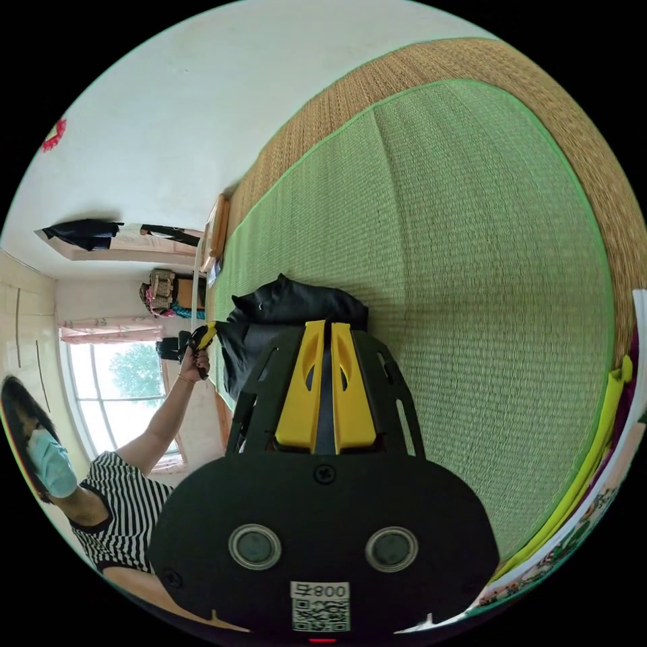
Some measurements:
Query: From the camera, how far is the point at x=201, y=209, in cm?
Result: About 126.9 cm from the camera.
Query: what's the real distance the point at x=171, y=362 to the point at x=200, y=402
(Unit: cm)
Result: I'd say 117.4 cm.
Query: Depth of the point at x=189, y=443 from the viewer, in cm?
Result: Somewhere near 354.6 cm.
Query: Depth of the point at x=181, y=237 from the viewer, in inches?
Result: Approximately 60.8 in.
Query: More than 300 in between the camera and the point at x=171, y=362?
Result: no
